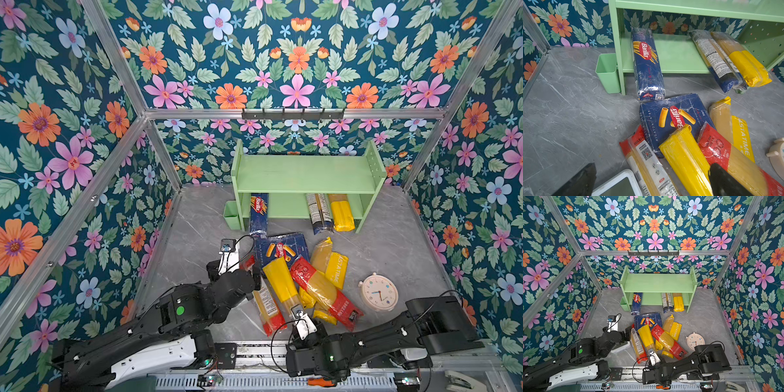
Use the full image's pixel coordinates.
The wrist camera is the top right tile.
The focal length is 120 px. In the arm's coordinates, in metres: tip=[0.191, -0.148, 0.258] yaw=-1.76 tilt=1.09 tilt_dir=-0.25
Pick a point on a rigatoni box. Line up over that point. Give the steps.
Rigatoni box: pixel (670, 115)
Where the gripper would land: (641, 185)
Error right in the image ≈ 0.076 m
Error up in the image ≈ 0.161 m
Image right, in the arm's axes = (cos(yaw), sin(yaw)) = (cos(-1.76), sin(-1.76)) = (-0.188, -0.982)
Image up, in the arm's axes = (-sin(yaw), cos(yaw)) = (0.982, -0.188)
Move = error right · image right + error up · image up = 0.076 · (-0.188, -0.982) + 0.161 · (0.982, -0.188) = (0.144, -0.105) m
Goal = tip + move = (0.191, -0.148) + (0.144, -0.105) = (0.335, -0.253) m
Distance to move = √(0.144² + (-0.105)²) = 0.178 m
Lined up to begin with (within 0.02 m)? 0.178 ≥ 0.02, so no
